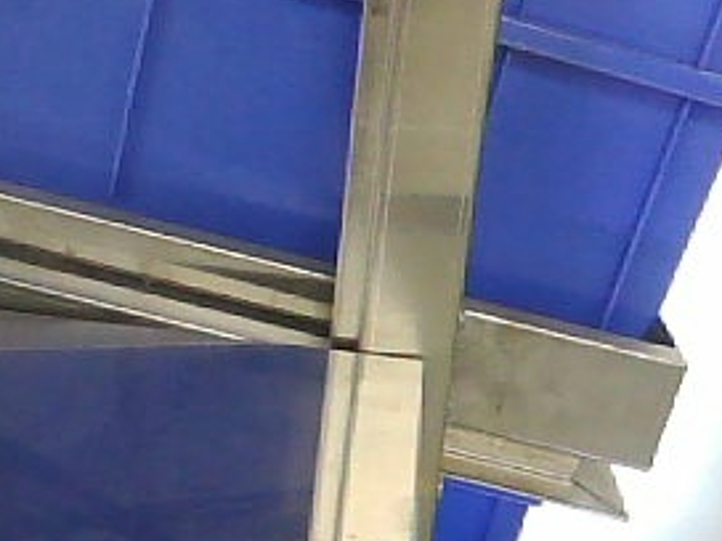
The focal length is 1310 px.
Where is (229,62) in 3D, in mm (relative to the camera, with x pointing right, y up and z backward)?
(-71, 112, -709)

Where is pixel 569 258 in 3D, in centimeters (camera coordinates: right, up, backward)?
(11.8, 0.7, -74.5)

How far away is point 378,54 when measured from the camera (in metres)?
0.62

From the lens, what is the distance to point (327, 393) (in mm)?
604

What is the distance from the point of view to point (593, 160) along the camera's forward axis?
2.382ft

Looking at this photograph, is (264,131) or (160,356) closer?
(160,356)

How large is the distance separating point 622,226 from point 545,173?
0.05m

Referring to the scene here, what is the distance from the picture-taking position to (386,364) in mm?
645

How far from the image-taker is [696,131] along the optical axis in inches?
28.32

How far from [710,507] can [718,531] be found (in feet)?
0.28

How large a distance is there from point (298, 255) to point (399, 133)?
0.11 metres

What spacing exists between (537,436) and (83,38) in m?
0.33

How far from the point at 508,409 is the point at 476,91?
0.20 metres

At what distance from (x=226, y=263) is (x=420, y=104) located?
145mm

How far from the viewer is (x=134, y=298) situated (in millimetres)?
679

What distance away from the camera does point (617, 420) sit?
72.6 centimetres

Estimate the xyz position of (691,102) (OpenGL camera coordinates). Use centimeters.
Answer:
(17.8, 9.1, -71.2)

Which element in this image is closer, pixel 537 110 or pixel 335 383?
pixel 335 383

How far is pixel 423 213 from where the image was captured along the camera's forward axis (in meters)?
0.64

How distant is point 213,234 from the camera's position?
0.71m
